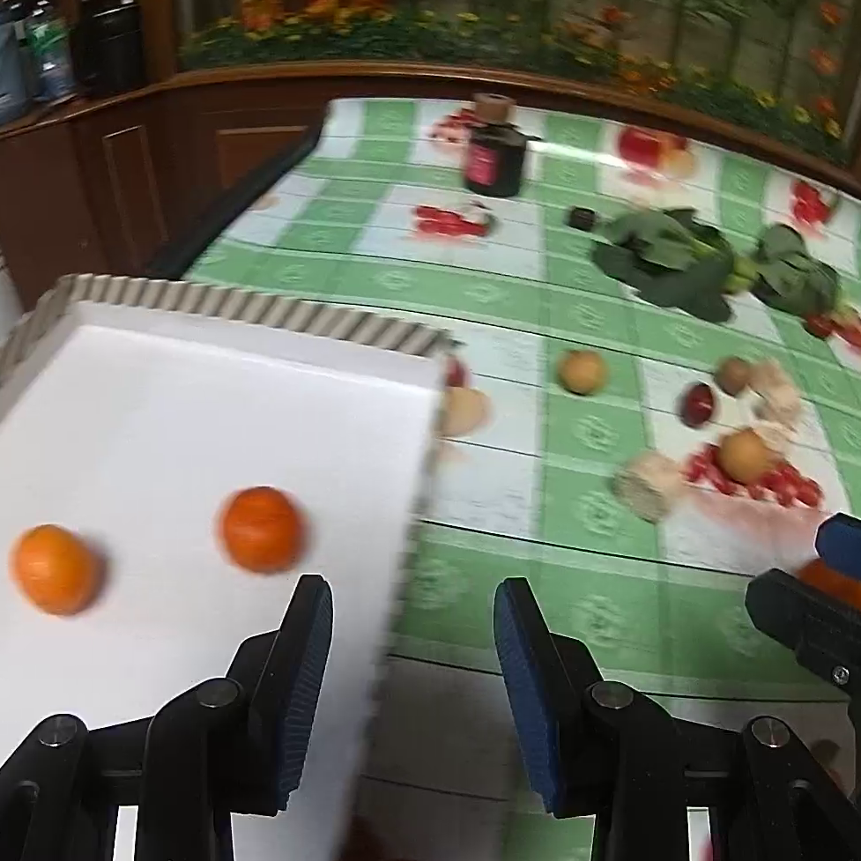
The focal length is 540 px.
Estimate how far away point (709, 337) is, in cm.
32.6
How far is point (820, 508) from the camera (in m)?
0.238
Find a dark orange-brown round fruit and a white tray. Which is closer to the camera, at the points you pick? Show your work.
Dark orange-brown round fruit: pixel (263, 527), depth ≈ 18.7 cm
White tray: pixel (130, 404), depth ≈ 24.7 cm
Compare the depths: 18.7 < 24.7
Closer: dark orange-brown round fruit
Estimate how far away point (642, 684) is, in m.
0.183
